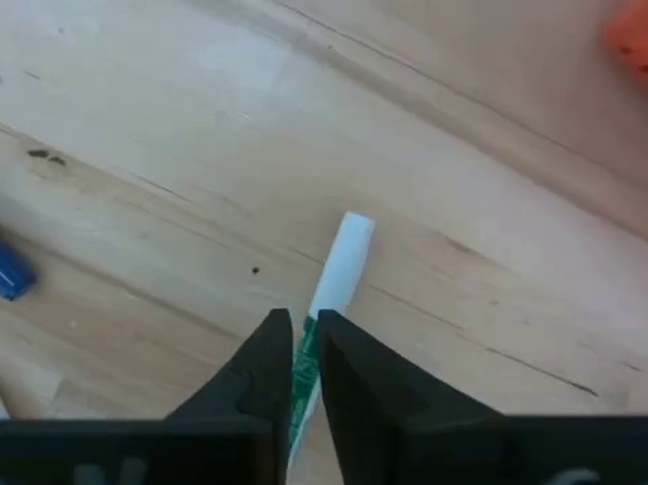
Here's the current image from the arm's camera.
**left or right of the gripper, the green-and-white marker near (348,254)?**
right

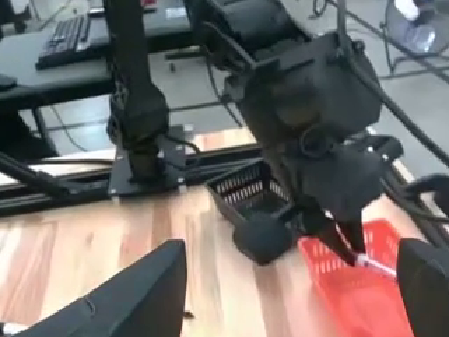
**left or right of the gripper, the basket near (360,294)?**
right

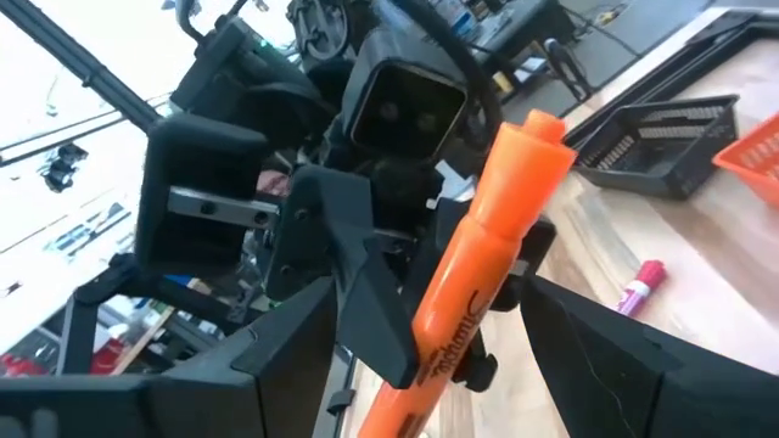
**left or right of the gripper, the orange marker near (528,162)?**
right

